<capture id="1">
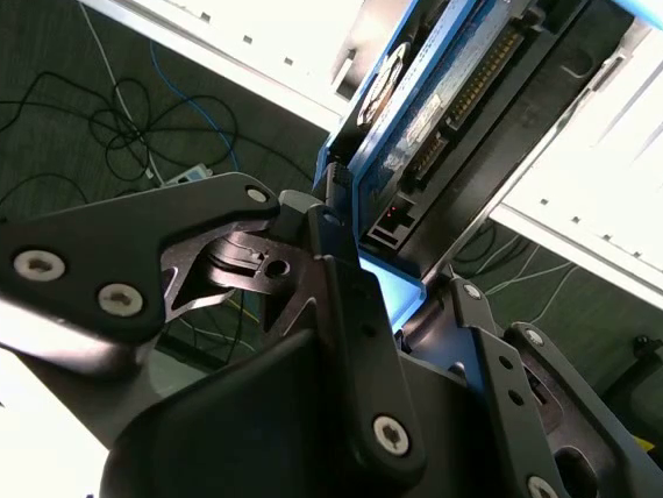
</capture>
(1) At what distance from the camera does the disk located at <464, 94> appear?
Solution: The camera is 12.0 cm from the disk located at <464, 94>.
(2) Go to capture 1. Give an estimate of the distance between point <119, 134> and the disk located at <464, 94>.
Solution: They're about 142.7 cm apart.
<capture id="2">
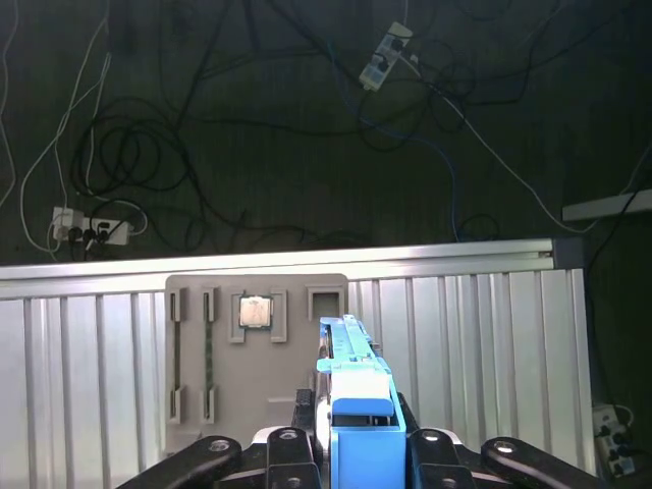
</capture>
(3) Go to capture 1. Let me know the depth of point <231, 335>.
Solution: Looks like 177.2 cm.
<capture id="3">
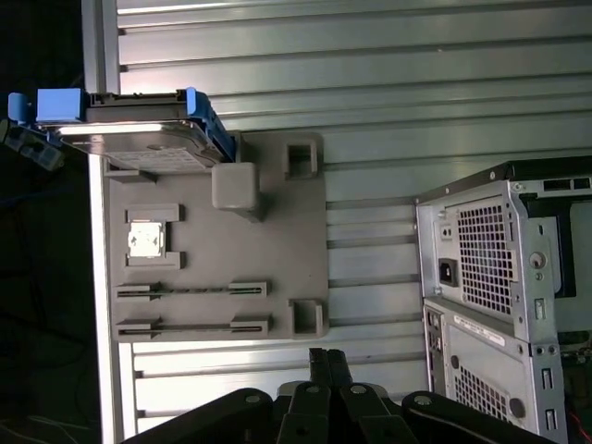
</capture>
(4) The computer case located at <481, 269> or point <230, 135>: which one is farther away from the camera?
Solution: It would be point <230, 135>.
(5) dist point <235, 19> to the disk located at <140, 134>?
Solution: 22.0 cm
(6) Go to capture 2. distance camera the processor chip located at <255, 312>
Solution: 44.7 cm or so.
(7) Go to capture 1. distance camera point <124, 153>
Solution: It's roughly 137.9 cm from the lens.
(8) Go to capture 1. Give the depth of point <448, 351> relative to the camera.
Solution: Around 11.6 cm.
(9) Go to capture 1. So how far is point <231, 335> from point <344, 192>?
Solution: About 170.6 cm apart.
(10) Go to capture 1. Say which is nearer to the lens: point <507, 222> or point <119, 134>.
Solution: Point <507, 222> is in front.
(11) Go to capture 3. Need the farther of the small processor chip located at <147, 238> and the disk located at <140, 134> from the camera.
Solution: It's the small processor chip.
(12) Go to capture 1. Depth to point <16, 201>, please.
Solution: Depth: 148.4 cm.
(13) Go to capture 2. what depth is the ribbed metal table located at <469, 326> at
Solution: 48.0 cm from the camera.
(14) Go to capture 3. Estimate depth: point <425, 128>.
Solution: Somewhere near 37.8 cm.
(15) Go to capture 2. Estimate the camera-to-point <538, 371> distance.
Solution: Looks like 48.2 cm.
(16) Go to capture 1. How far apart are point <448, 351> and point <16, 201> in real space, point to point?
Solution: That's roughly 173.6 cm.
